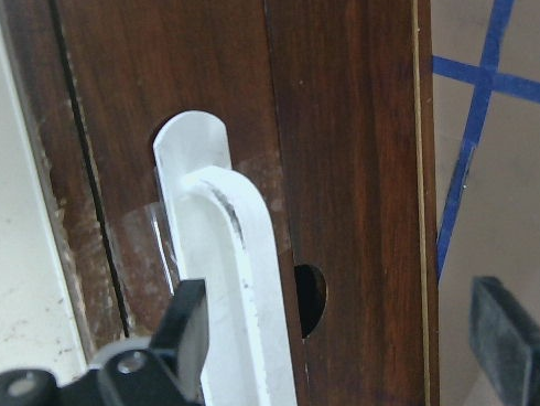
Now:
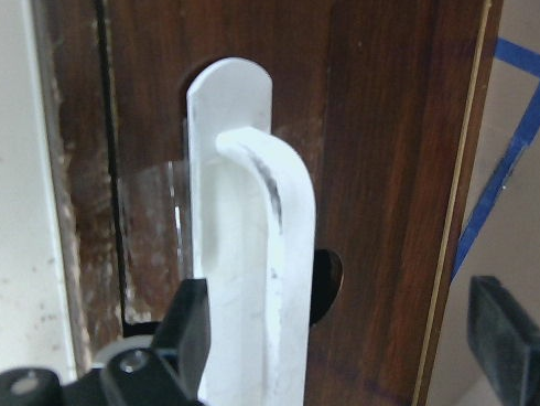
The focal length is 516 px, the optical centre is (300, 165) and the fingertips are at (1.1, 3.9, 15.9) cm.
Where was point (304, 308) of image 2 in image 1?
[279, 312]
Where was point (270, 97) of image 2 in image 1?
[226, 139]
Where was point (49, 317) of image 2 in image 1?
[65, 350]
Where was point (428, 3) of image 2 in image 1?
[358, 38]
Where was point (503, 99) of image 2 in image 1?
[446, 108]
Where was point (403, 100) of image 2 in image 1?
[353, 124]
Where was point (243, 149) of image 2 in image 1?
[204, 184]
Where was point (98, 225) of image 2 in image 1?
[95, 264]
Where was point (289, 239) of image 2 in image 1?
[252, 253]
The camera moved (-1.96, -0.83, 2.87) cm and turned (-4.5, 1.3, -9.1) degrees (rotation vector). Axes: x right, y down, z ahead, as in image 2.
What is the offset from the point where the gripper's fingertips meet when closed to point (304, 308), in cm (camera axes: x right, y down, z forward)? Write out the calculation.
Same point in image 1: (279, 312)
Lens distortion: small
Without the rotation = (279, 312) rotated by (4.5, -1.3, 9.1) degrees = (248, 263)
Parallax in x = 248 − 304 = -56 px
Pixels from centre = 248 − 300 = -52 px
Depth = (focal length × move right − pixels from centre × move ahead) ÷ parallax = (516 × (-1.96) − (-52) × 2.87) ÷ (-56) = (-1011.36 − (-149.24)) ÷ (-56) = -862.12 ÷ (-56) = 15.4 cm
Right of the camera = (x − centre x) × depth ÷ focal length = (304 − 300) × 15.4 ÷ 516 = 0.1 cm
Down from the camera = (y − centre y) × depth ÷ focal length = (308 − 165) × 15.4 ÷ 516 = 4.3 cm
Offset = (right, down, depth) − fingertips = (0.1, 4.3, 15.4) − (1.1, 3.9, 15.9) = (-1.0, 0.4, -0.5) cm
Between the fingers? yes
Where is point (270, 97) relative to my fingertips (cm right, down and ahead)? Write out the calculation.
Same point in image 1: (226, 139)
Lens distortion: small
Without the rotation = (226, 139) rotated by (4.5, -1.3, 9.1) degrees = (222, 86)
Parallax in x = 222 − 270 = -48 px
Pixels from centre = 222 − 300 = -78 px
Depth = (focal length × move right − pixels from centre × move ahead) ÷ parallax = (516 × (-1.96) − (-78) × 2.87) ÷ (-48) = (-1011.36 − (-223.86)) ÷ (-48) = -787.5 ÷ (-48) = 16.4 cm
Right of the camera = (x − centre x) × depth ÷ focal length = (270 − 300) × 16.4 ÷ 516 = -1.0 cm
Down from the camera = (y − centre y) × depth ÷ focal length = (97 − 165) × 16.4 ÷ 516 = -2.2 cm
Offset = (right, down, depth) − fingertips = (-1.0, -2.2, 16.4) − (1.1, 3.9, 15.9) = (-2.1, -6.1, 0.5) cm
Between the fingers? no
